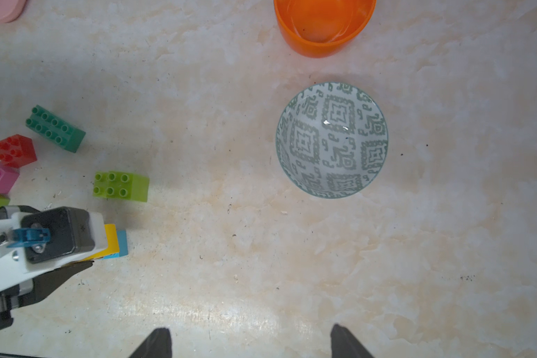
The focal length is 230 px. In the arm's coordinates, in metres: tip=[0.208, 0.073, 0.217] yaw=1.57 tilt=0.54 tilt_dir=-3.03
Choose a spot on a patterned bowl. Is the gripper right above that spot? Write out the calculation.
Patterned bowl: at (331, 140)
Spot straight below the gripper: (263, 254)
Error right in the picture ≈ 0.081 m
Error up in the picture ≈ 0.130 m
Picture right, in the arm's axes = (cos(yaw), sin(yaw)) = (cos(1.57), sin(1.57)) = (0.001, 1.000)
Picture up, in the arm's axes = (-sin(yaw), cos(yaw)) = (-1.000, 0.001)
Move = error right × picture right + error up × picture up = 0.081 × (0.001, 1.000) + 0.130 × (-1.000, 0.001) = (-0.130, 0.081) m
Goal = tip + move = (0.208, 0.073) + (-0.130, 0.081) = (0.078, 0.154) m
Length of the move = √((-0.130)² + 0.081²) = 0.153 m
Lined up (within 0.02 m)? 0.153 ≥ 0.02, so no
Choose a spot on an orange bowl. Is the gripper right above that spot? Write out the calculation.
Orange bowl: at (323, 10)
Spot straight below the gripper: (263, 254)
Error right in the picture ≈ 0.072 m
Error up in the picture ≈ 0.278 m
Picture right, in the arm's axes = (cos(yaw), sin(yaw)) = (cos(1.57), sin(1.57)) = (0.001, 1.000)
Picture up, in the arm's axes = (-sin(yaw), cos(yaw)) = (-1.000, 0.001)
Move = error right × picture right + error up × picture up = 0.072 × (0.001, 1.000) + 0.278 × (-1.000, 0.001) = (-0.278, 0.072) m
Goal = tip + move = (0.208, 0.073) + (-0.278, 0.072) = (-0.070, 0.145) m
Length of the move = √((-0.278)² + 0.072²) = 0.287 m
Lined up (within 0.02 m)? 0.287 ≥ 0.02, so no
